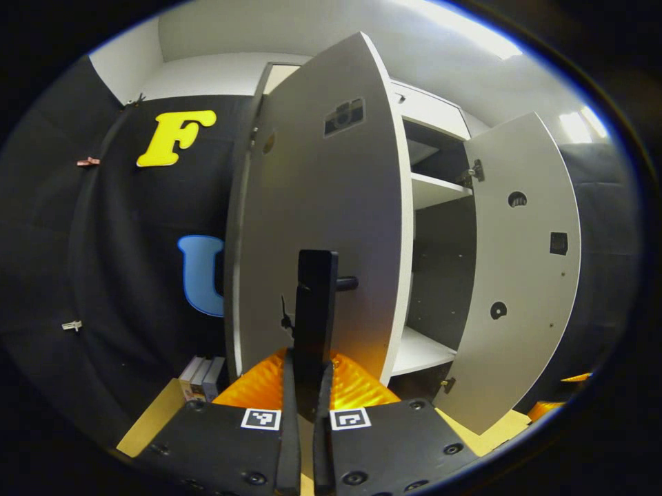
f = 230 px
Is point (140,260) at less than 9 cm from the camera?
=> no
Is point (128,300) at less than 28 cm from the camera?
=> yes
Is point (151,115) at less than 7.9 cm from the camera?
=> no
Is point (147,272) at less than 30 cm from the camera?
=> yes
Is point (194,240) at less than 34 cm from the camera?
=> yes
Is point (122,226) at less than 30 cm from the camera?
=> yes
